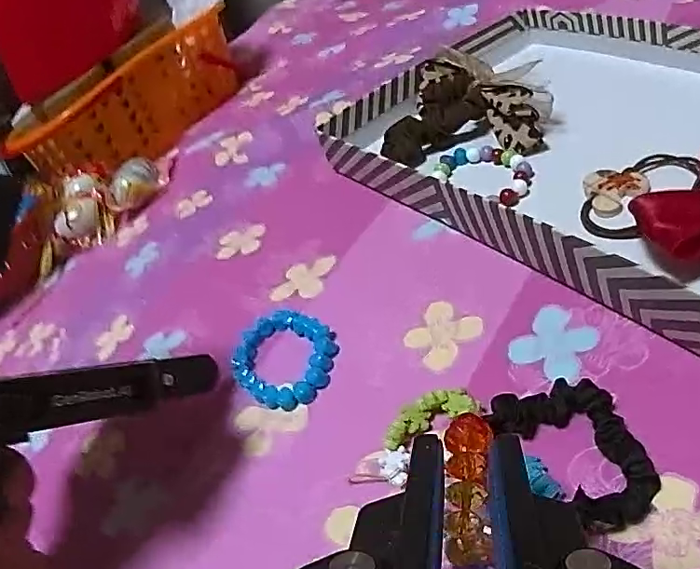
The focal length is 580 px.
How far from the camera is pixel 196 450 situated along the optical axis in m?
0.275

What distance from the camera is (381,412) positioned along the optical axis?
0.802ft

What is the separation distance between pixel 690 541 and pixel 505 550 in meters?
0.114

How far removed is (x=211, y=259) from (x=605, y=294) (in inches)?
10.99

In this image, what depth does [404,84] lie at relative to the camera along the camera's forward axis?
0.426m

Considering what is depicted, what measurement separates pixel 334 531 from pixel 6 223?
176 mm

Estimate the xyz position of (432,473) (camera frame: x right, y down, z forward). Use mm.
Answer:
(15, 36, 106)

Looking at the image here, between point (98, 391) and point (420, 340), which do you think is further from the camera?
point (420, 340)

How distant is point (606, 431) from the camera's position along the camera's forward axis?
7.16 inches

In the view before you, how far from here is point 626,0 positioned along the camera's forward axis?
490 mm

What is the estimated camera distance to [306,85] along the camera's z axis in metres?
0.621

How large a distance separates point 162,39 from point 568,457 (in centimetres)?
62.5

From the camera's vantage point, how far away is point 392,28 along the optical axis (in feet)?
2.171

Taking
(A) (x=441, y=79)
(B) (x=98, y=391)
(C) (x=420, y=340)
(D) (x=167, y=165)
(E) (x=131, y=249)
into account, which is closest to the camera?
(B) (x=98, y=391)

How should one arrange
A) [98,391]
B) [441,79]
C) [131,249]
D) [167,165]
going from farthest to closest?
[167,165], [131,249], [441,79], [98,391]

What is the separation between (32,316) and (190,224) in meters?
0.194

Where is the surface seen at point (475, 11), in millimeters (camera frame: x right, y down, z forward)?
(131, -311, 589)

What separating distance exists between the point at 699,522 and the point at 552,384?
83mm

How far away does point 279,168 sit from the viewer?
0.477 meters

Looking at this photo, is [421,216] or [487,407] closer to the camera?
[487,407]

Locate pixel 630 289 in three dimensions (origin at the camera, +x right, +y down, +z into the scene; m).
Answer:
(0.108, 0.001, 0.205)

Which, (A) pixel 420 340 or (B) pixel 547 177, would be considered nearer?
(A) pixel 420 340

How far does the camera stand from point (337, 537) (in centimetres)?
20.8
